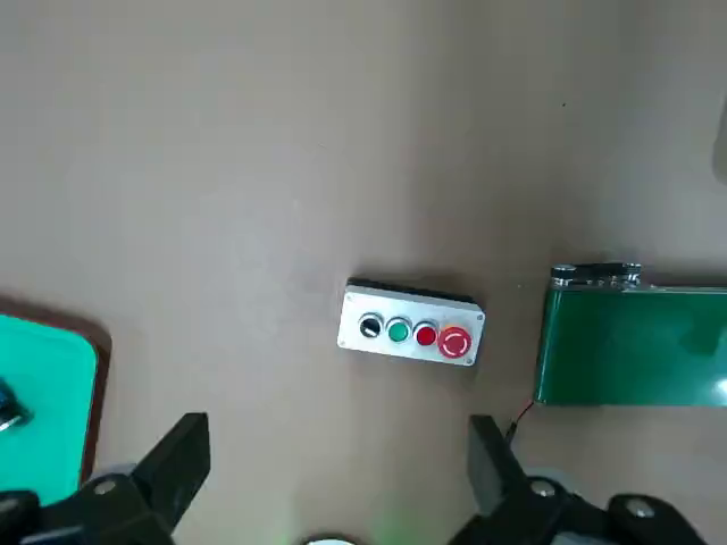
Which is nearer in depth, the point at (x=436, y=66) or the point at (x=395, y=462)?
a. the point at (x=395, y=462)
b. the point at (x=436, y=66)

b. the point at (x=436, y=66)

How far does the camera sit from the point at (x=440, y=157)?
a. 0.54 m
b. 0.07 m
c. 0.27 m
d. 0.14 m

a. 0.54 m

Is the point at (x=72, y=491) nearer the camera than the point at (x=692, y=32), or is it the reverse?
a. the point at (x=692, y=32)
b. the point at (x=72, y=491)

a. the point at (x=692, y=32)

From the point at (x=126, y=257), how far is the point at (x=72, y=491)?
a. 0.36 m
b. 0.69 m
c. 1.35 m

a. 0.36 m

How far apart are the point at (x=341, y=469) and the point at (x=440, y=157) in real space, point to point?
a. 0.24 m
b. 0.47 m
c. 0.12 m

b. 0.47 m

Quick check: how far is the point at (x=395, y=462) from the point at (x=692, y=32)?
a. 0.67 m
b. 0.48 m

a. 0.67 m

